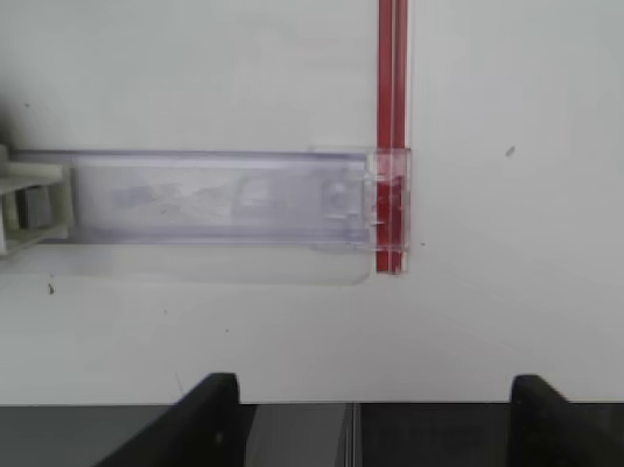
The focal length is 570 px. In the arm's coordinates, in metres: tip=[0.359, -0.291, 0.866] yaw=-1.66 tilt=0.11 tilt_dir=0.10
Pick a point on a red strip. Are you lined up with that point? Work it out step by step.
Red strip: pixel (392, 216)
Going straight down, the gripper lands at: (379, 274)
Gap right in the image ≈ 0.005 m
Gap up in the image ≈ 0.024 m
Image right, in the arm's axes = (cos(yaw), sin(yaw)) = (cos(-1.66), sin(-1.66)) = (-0.089, -0.996)
Image up, in the arm's axes = (-sin(yaw), cos(yaw)) = (0.996, -0.089)
Move = gap right × image right + gap up × image up = 0.005 × (-0.089, -0.996) + 0.024 × (0.996, -0.089) = (0.023, -0.007) m
Goal = tip + move = (0.359, -0.291) + (0.023, -0.007) = (0.382, -0.298) m
Length of the move = √(0.023² + (-0.007)²) = 0.024 m
Lined up (within 0.02 m)? 0.024 ≥ 0.02, so no
